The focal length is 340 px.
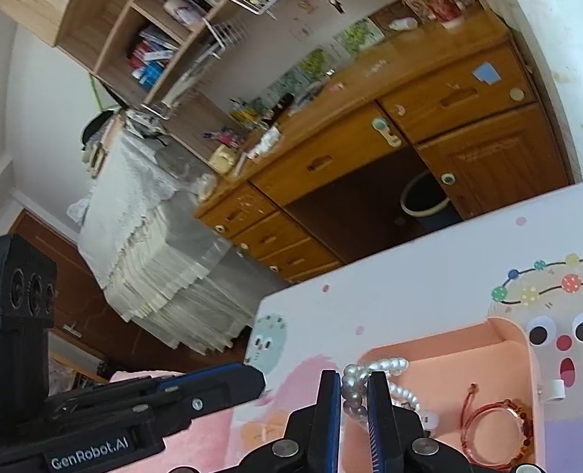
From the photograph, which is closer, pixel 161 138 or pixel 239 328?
pixel 161 138

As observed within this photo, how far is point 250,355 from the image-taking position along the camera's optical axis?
1.884 feet

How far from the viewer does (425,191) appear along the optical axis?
118.2cm

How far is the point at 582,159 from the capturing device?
0.336 metres

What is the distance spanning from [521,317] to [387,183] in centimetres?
119.0

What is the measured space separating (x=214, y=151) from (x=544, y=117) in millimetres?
1241

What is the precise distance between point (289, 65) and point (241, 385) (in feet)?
4.449

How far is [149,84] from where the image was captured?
119.3 cm

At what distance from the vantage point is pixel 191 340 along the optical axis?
2046 mm

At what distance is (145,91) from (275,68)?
545 mm

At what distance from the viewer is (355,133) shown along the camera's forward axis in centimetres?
82.5

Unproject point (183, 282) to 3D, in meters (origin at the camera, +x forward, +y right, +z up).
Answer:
(1.548, -0.522, -0.201)

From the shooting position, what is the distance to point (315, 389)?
1.357 feet

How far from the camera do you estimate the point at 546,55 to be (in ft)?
0.889

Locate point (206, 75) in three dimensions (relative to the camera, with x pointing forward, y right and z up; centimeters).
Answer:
(113.9, -33.9, 61.5)

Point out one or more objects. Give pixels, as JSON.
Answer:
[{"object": "peach-pink rectangular plastic tray", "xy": [528, 363]}, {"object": "long cream pearl-bead necklace", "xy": [352, 388]}]

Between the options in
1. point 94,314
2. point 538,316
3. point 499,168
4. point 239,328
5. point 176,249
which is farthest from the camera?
point 94,314

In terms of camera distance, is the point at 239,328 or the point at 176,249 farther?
the point at 239,328
